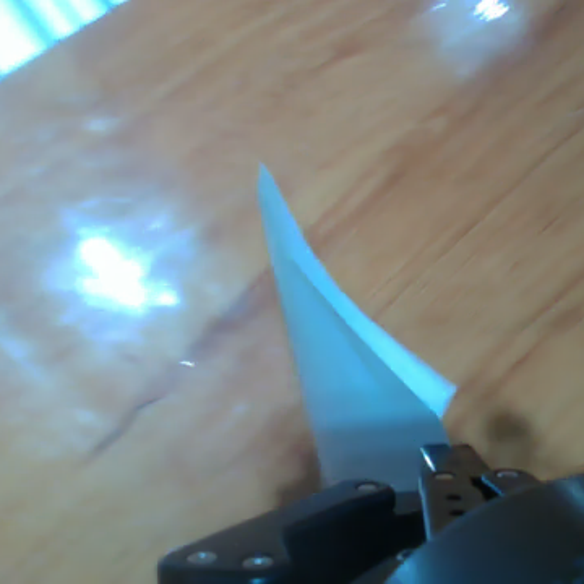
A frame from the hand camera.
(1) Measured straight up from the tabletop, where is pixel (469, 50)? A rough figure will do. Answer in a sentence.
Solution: It's 0 cm up.
